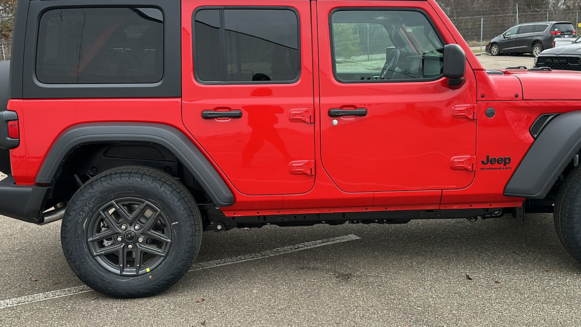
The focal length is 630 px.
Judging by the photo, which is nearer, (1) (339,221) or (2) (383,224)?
(1) (339,221)

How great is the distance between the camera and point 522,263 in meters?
4.37

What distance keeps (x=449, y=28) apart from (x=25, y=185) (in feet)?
9.42

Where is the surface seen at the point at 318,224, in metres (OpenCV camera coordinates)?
(0.24, 0.52, 5.36)

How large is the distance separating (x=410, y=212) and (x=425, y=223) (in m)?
1.37

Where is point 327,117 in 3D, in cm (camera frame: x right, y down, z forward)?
(23, -29, 393)

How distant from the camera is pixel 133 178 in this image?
3.95 m

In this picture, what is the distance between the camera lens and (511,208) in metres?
4.26

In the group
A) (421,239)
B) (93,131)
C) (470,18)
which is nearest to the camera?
(93,131)

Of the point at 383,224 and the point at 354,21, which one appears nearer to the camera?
the point at 354,21

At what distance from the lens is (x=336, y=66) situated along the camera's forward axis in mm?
3937

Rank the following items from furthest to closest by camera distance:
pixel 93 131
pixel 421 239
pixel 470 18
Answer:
1. pixel 470 18
2. pixel 421 239
3. pixel 93 131

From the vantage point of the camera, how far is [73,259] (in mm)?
3996

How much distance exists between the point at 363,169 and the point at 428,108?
1.85ft

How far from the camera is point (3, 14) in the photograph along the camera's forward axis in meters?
12.0

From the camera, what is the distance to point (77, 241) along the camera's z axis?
13.1 feet

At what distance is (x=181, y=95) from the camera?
391 centimetres

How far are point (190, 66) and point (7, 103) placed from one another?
115cm

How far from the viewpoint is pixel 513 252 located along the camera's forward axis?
15.1ft

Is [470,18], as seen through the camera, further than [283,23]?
Yes

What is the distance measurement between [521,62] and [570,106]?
69.4 ft

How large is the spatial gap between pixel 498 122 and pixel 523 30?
25.7 m

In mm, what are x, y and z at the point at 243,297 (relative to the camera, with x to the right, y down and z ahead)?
(-295, 854, 4028)
